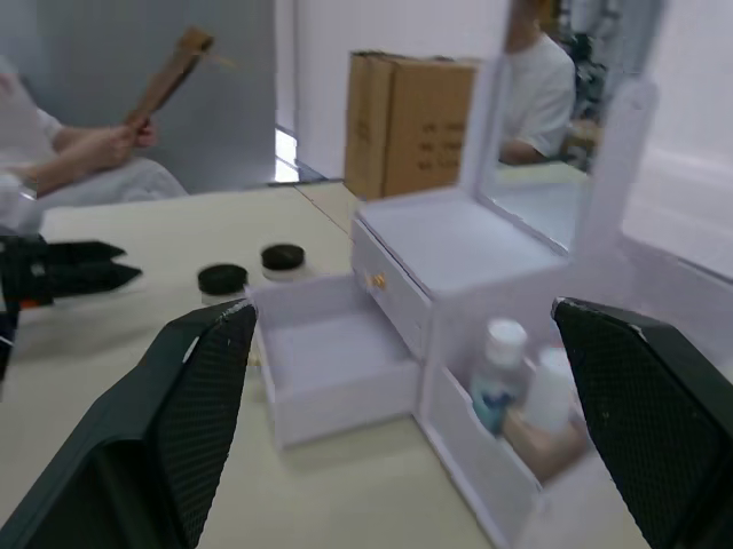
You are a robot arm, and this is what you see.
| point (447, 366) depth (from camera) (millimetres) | 305 |
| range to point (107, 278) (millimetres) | 401 |
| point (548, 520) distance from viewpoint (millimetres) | 227 |
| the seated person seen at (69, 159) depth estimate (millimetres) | 874 |
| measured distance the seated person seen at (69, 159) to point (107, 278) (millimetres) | 631 |
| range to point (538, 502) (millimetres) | 217 |
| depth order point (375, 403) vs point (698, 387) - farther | point (375, 403) |
